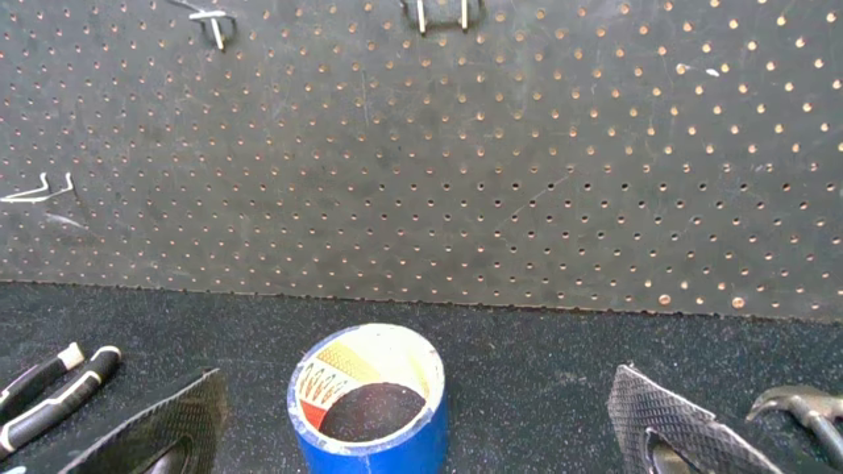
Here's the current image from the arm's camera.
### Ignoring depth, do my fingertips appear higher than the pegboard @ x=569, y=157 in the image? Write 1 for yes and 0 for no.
0.

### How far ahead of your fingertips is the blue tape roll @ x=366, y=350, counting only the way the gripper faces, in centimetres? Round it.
Looks like 13 centimetres.

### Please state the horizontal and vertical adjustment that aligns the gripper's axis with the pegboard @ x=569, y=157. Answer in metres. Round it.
Aligning the claw with the pegboard @ x=569, y=157 in gripper coordinates takes 0.10 metres right and 0.02 metres down.

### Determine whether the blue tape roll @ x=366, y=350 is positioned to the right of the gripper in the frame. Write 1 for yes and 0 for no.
0

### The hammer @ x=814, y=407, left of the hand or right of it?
Should be right.

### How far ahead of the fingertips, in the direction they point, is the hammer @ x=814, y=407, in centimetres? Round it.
10 centimetres from the fingertips.

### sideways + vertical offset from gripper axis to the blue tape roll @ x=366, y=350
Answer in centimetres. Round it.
The gripper should go 4 centimetres left and 12 centimetres down.

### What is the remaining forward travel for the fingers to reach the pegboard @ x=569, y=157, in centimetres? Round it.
Something like 23 centimetres.

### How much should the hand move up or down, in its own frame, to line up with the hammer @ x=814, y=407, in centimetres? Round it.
The gripper's vertical error to the hammer @ x=814, y=407, expressed in its own frame, is 12 centimetres down.

